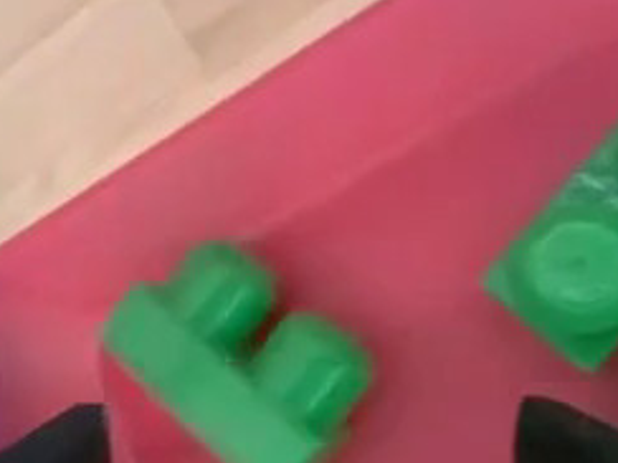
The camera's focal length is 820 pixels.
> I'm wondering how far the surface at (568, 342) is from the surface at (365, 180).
68mm
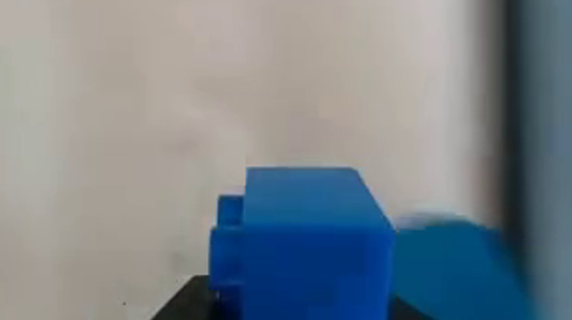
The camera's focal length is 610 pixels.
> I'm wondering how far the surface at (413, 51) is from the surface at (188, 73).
139mm
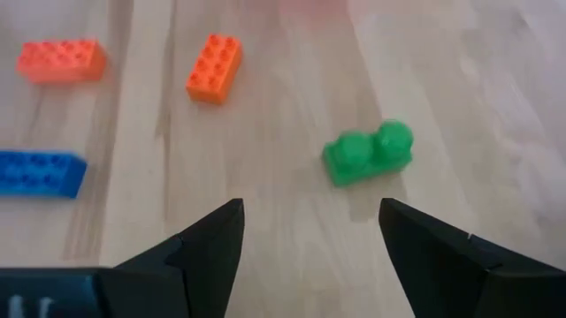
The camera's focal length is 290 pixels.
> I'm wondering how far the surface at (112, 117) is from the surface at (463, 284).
279mm
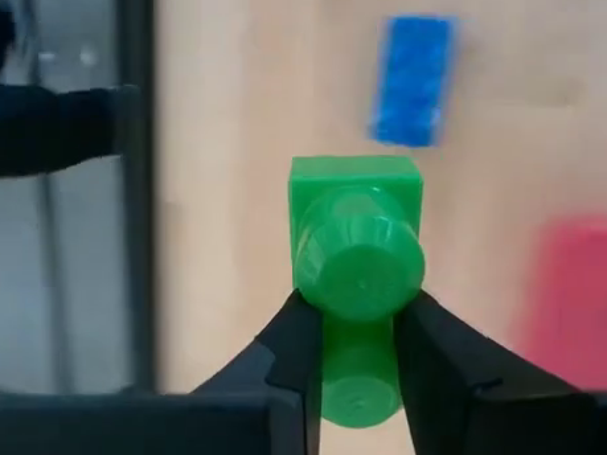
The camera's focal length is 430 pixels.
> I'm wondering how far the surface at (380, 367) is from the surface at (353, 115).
191mm
